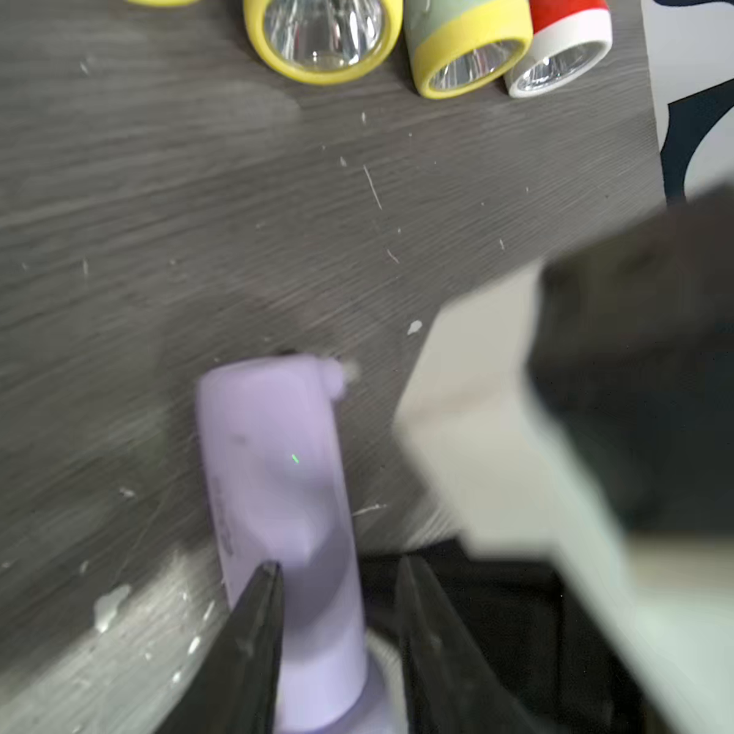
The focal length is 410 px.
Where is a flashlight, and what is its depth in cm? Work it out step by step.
Pixel: (321, 41)
Endpoints: (251, 42), (395, 42)
Size in pixels = 395 - 251 = 144 px
True size ~ 4.3 cm
Depth = focal length * true size / size in pixels = 410 * 4.3 / 144 = 12.2 cm
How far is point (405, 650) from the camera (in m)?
0.080
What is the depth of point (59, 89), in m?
0.099
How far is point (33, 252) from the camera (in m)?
0.096
